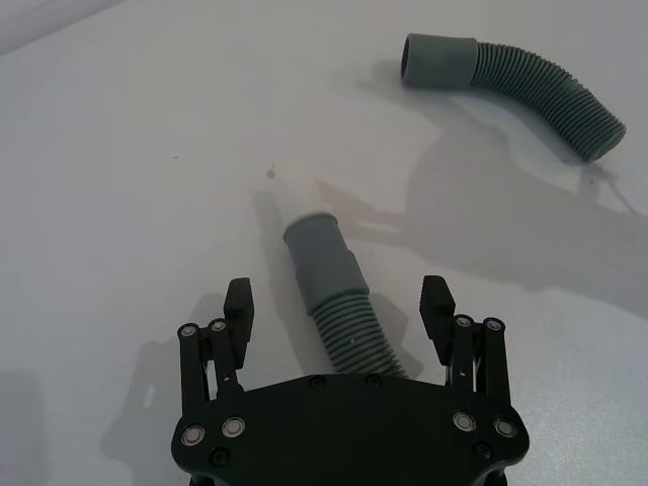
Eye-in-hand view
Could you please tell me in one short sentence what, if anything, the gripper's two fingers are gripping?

The gripper's fingers are open and are not gripping anything.

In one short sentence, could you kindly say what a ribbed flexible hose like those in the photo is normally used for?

A hose like that is normally used to carry air or liquid from one place to another.

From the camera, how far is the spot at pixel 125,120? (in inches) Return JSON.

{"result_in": 8.6}

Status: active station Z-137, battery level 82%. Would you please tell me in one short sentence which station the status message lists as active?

The active station is Z-137.

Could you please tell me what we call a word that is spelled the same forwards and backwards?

A palindrome.

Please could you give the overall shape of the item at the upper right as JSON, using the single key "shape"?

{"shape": "curved tube"}

